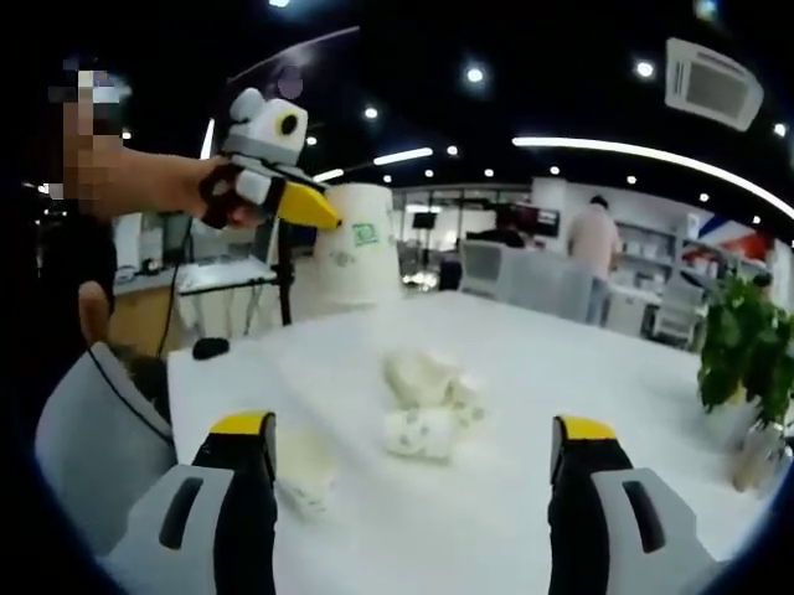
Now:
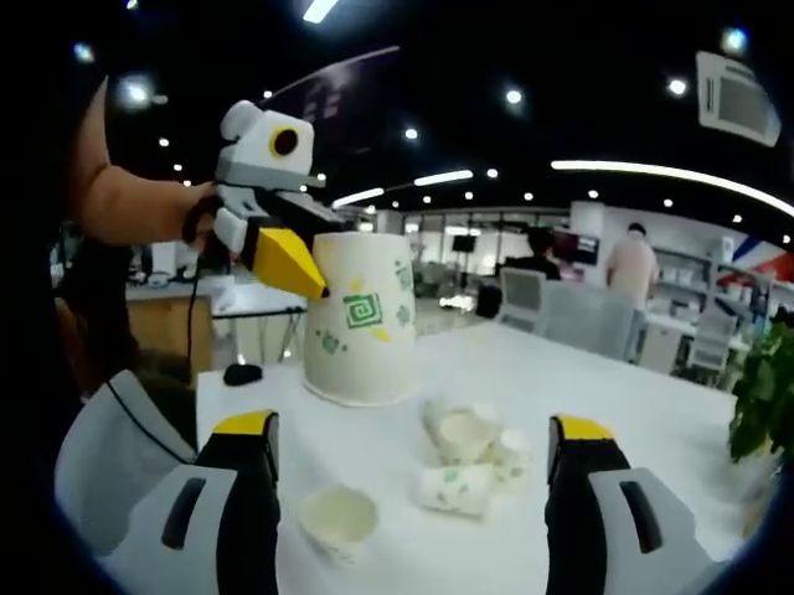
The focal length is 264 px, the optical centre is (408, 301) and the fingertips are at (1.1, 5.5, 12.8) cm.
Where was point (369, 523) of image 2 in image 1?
[334, 467]
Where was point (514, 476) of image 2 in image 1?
[476, 419]
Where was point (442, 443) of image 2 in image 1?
[402, 389]
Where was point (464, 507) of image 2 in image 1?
[428, 450]
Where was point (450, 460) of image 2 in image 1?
[411, 404]
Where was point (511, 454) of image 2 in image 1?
[471, 395]
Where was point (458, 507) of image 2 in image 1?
[422, 450]
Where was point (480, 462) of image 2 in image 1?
[441, 405]
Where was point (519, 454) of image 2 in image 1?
[478, 394]
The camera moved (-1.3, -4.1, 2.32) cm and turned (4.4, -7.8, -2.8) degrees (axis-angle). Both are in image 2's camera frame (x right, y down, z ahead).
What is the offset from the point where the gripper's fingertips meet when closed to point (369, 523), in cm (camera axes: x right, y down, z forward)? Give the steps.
Match in image 1: (334, 467)
Lens distortion: too large to triangulate
Depth by eye ≈ 16.3 cm
Right of the camera ≈ -3.4 cm
Down from the camera ≈ 18.9 cm
From the fingertips = (right, down, depth) - fingertips = (-3.4, 18.9, 16.3) - (1.1, 5.5, 12.8) = (-4.5, 13.4, 3.5) cm
Would the fingertips close on that exact spot? no
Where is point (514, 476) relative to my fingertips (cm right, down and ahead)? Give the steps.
Match in image 1: (476, 419)
Lens distortion: too large to triangulate
Depth by eye ≈ 26.6 cm
Right of the camera ≈ 13.6 cm
Down from the camera ≈ 22.6 cm
From the fingertips = (right, down, depth) - fingertips = (13.6, 22.6, 26.6) - (1.1, 5.5, 12.8) = (12.5, 17.1, 13.8) cm
Would the fingertips close on that exact spot? no
